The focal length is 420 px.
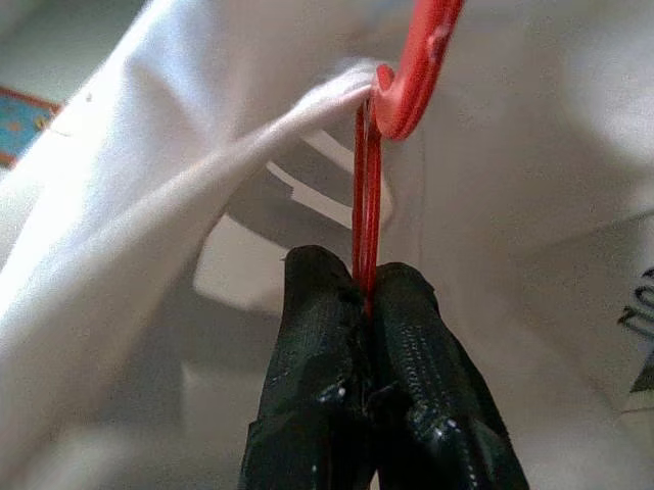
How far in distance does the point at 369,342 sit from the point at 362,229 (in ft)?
0.074

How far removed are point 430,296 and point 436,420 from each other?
0.086 feet

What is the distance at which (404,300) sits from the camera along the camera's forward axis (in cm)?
7.4

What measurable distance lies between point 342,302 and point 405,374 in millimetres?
15

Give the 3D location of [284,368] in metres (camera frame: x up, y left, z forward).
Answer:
(-0.019, 0.006, 0.061)

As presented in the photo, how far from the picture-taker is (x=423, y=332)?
0.065 m

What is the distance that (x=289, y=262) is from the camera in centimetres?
7.8

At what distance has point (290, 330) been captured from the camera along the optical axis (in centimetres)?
6.7

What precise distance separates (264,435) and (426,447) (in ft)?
0.072

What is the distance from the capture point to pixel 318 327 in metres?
0.063

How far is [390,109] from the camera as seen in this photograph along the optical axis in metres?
0.065

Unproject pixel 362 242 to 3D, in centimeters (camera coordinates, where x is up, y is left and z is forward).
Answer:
(0.0, -0.7, 8.2)

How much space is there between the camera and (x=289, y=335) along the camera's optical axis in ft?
0.216

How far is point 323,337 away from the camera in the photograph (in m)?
0.061

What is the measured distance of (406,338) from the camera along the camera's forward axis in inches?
2.56

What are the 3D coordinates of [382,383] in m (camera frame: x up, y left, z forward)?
(-0.021, -0.009, 0.062)
